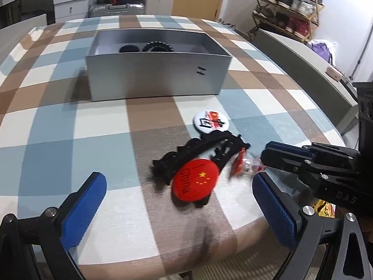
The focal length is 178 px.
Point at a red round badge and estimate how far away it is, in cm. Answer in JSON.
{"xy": [196, 181], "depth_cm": 13.7}
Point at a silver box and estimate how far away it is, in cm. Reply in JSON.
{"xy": [155, 71], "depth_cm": 20.1}
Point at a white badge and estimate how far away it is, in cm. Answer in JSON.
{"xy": [211, 121], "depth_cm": 20.5}
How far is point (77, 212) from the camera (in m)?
0.069
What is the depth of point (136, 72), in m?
0.194
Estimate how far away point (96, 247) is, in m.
0.100
